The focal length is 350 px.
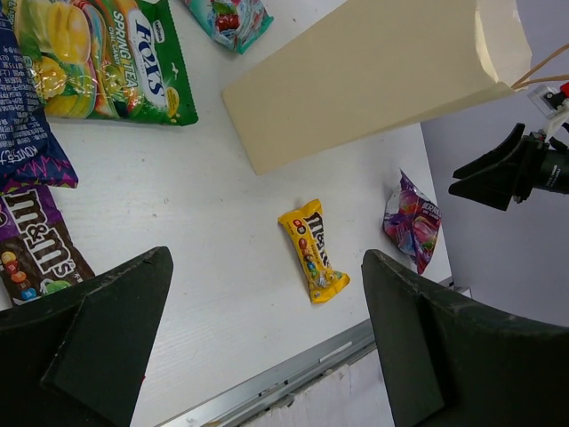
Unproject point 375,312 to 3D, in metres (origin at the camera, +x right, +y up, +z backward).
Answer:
(0.036, -0.036, -0.129)

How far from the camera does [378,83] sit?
0.308 meters

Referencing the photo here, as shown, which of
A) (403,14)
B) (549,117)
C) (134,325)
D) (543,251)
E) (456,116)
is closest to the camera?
(134,325)

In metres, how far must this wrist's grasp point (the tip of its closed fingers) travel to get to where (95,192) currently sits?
0.224

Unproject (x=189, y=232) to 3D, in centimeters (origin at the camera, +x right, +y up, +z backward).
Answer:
(-9.1, -1.6, -36.2)

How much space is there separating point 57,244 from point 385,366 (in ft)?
0.819

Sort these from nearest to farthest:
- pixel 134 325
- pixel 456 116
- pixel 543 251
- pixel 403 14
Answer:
1. pixel 134 325
2. pixel 403 14
3. pixel 543 251
4. pixel 456 116

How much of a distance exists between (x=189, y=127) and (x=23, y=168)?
181 millimetres

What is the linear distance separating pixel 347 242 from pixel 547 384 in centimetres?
49.2

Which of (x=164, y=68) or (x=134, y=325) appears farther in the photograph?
(x=164, y=68)

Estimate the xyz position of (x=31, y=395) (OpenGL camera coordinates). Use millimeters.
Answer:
(-49, -36, -69)

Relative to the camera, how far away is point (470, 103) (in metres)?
0.295

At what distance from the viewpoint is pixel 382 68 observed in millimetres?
302

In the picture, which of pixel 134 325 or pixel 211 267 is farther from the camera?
pixel 211 267

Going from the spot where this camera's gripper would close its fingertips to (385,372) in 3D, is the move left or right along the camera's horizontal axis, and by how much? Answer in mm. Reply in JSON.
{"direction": "right", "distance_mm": 42}

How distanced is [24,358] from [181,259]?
289mm

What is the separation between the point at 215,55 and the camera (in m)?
0.424

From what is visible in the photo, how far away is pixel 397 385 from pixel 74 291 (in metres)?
0.098

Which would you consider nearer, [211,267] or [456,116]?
[211,267]

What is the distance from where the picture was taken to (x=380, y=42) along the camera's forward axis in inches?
11.73

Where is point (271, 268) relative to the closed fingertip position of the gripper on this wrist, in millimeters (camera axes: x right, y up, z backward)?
(-2, -46, -280)

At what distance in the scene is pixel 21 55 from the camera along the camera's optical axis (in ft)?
0.768

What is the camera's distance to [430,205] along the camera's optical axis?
24.33 inches

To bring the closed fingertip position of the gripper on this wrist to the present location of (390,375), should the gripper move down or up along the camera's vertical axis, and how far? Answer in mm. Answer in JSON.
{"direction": "down", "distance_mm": 35}

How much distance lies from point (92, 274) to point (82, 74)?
0.537ft

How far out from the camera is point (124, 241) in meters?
0.316

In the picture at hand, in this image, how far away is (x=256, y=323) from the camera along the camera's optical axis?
1.311 feet
